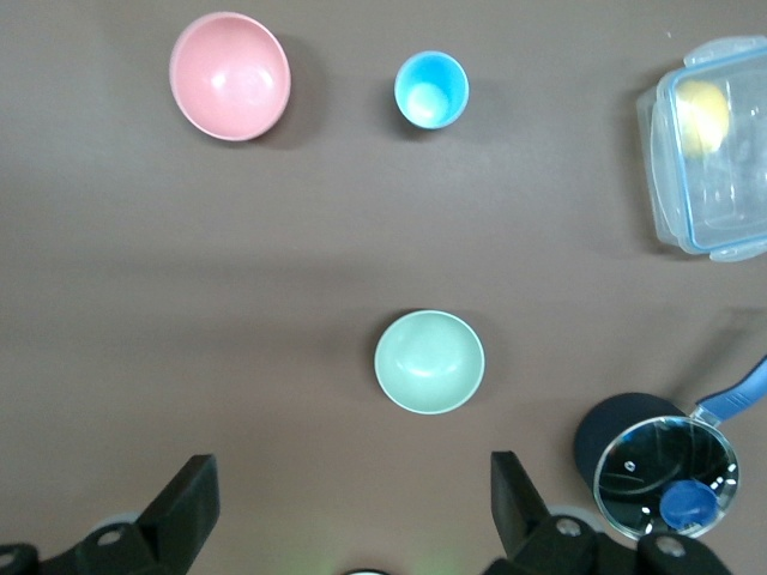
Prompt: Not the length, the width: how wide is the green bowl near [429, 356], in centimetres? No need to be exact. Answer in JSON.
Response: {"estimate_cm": 14}

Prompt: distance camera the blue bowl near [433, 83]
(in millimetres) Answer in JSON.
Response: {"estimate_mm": 544}

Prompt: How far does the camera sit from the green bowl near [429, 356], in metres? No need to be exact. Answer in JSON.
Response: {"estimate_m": 0.61}

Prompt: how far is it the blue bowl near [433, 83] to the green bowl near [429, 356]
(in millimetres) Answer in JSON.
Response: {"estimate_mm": 338}

